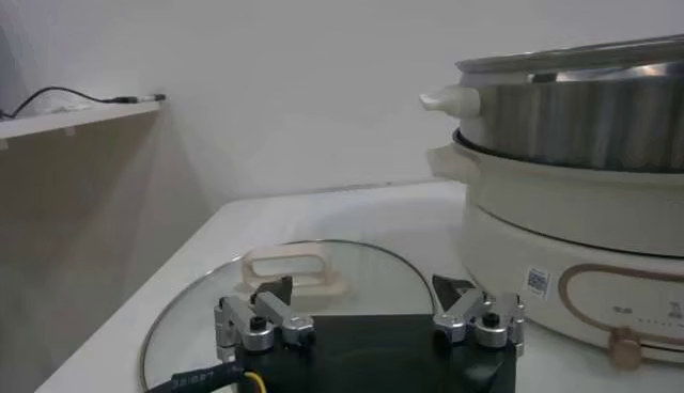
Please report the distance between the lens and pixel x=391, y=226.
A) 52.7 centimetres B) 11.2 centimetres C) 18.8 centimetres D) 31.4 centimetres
A
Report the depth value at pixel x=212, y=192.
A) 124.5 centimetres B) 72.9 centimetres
B
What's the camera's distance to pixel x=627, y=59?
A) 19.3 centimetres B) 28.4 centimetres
A
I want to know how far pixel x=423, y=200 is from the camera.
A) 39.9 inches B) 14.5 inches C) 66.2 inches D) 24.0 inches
D
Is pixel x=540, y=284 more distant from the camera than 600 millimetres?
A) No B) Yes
A
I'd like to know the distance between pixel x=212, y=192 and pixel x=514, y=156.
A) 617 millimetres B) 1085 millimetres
A
